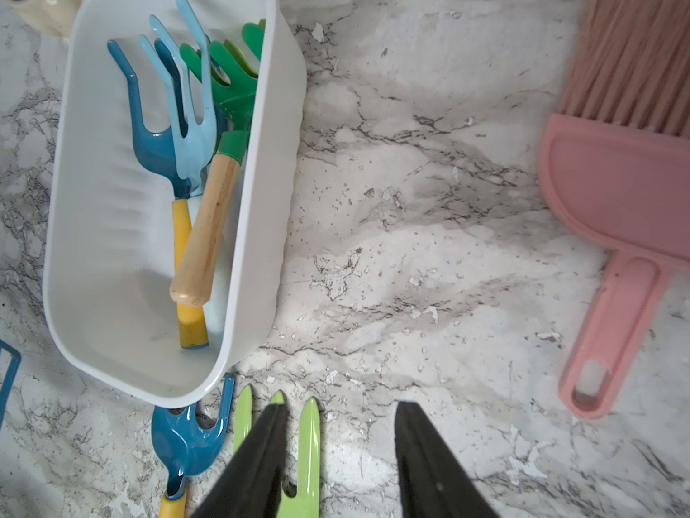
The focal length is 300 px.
Prompt: camera to the white storage box at (x=108, y=263) distance pls
Response: Approximately 24.1 cm.

Prompt: camera to the light blue rake at (x=193, y=136) distance pls
Response: Approximately 20.5 cm.

Prompt: camera to the pink hand brush at (x=649, y=192) distance pls
Response: Approximately 14.7 cm.

Prompt: camera to the dark blue rake at (x=153, y=146) distance pls
Response: Approximately 22.0 cm.

Prompt: camera to the wooden handle at (x=209, y=220) distance pls
Response: Approximately 18.0 cm.

Prompt: How far sideways must you move the gripper to be aligned with the wooden handle at (x=209, y=220)?
Response: Looks like 7.5 cm left.

